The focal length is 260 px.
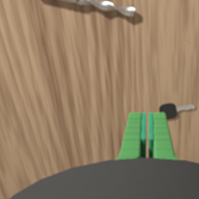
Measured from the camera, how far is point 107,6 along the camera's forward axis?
0.993 feet

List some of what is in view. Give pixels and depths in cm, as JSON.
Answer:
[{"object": "key", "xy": [174, 109], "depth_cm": 35.9}]

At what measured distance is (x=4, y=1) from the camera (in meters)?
0.337

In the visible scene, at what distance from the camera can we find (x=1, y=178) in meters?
0.498

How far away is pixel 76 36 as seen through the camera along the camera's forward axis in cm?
34.0

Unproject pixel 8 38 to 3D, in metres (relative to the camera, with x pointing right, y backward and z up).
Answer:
(-0.114, -0.362, 0.081)

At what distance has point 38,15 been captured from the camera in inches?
13.25

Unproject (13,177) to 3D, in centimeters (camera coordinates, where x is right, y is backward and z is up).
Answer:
(-13.7, -49.2, -12.5)

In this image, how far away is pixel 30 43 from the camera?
1.176ft

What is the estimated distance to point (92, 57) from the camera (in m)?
0.349

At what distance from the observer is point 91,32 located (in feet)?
1.091
